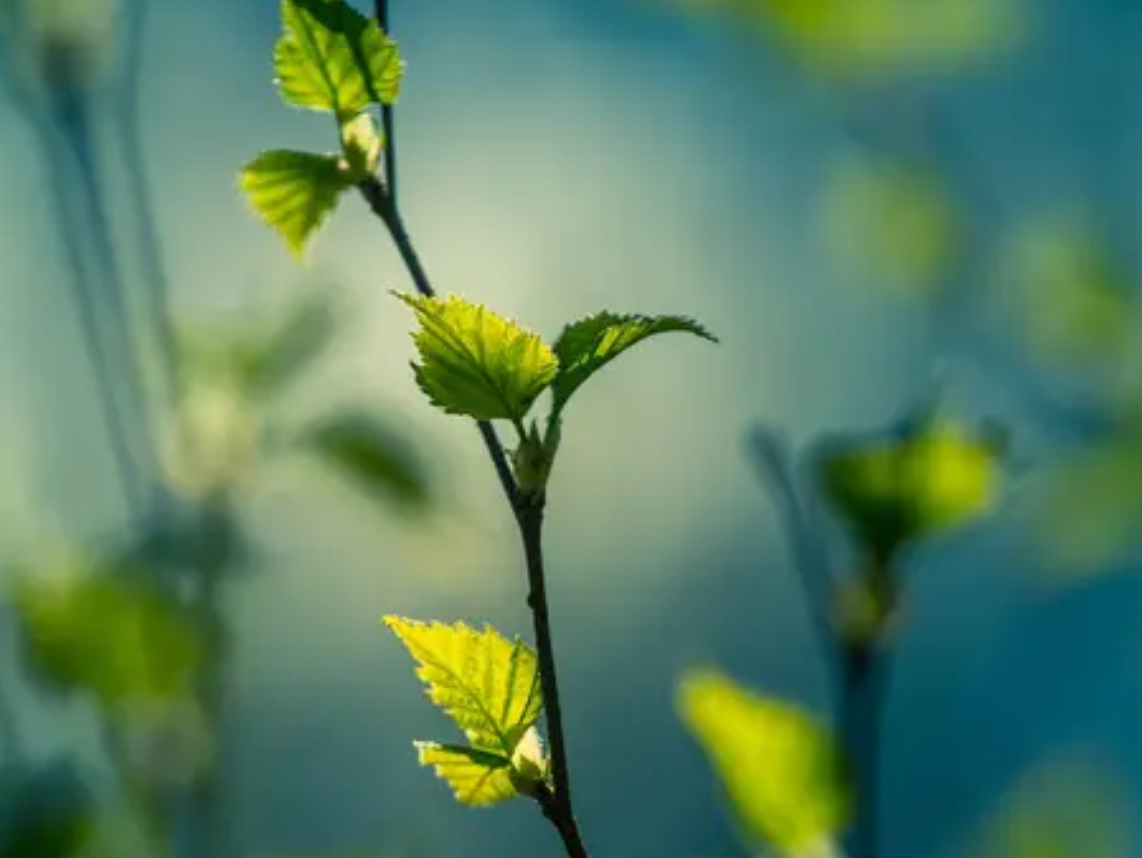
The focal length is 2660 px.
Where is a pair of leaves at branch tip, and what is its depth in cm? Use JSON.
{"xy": [516, 356], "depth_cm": 27.6}
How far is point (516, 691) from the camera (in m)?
0.281
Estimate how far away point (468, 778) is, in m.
0.281
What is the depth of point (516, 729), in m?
0.281
